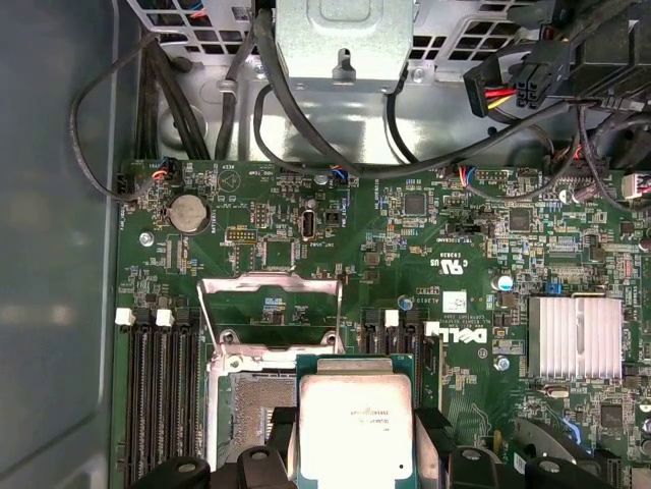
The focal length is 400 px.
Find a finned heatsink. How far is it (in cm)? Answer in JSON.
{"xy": [575, 336], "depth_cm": 20.9}
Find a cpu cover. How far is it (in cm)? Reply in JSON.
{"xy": [269, 282], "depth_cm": 21.7}
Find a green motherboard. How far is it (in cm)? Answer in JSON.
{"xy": [448, 234], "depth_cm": 22.0}
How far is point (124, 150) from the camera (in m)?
0.223
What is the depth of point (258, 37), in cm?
14.8
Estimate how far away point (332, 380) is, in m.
0.147
